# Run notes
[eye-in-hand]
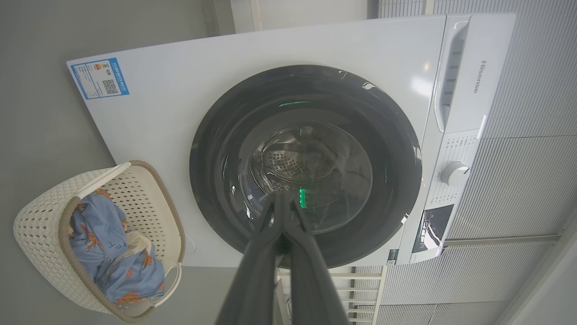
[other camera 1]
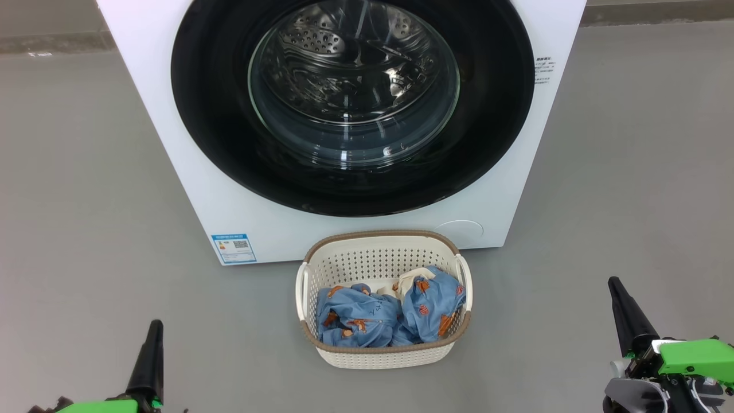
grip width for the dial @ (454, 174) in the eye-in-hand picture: 4.7 cm
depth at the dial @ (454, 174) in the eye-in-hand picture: 46.8 cm
